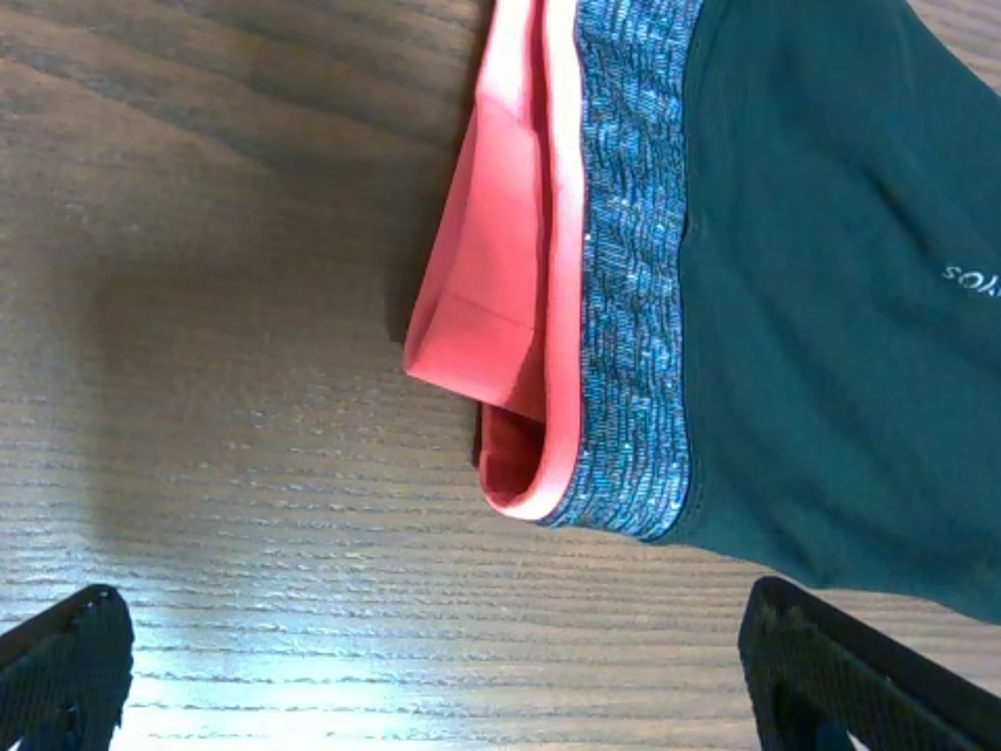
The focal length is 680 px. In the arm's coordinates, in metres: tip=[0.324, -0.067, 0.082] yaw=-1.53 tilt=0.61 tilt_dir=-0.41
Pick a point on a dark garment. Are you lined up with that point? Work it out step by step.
Dark garment: at (883, 249)
Going straight down, the gripper lands at: (320, 527)
Gap right in the image ≈ 0.188 m
Gap up in the image ≈ 0.089 m
Image right, in the arm's axes = (cos(yaw), sin(yaw)) = (cos(-1.53), sin(-1.53)) = (0.041, -0.999)
Image up, in the arm's axes = (-sin(yaw), cos(yaw)) = (0.999, 0.041)
Move = gap right * image right + gap up * image up = 0.188 * (0.041, -0.999) + 0.089 * (0.999, 0.041) = (0.097, -0.184) m
Goal = tip + move = (0.324, -0.067) + (0.097, -0.184) = (0.421, -0.251) m
Distance to move = sqrt(0.097^2 + (-0.184)^2) = 0.208 m
Lined up (within 0.02 m)? 0.208 >= 0.02, so no
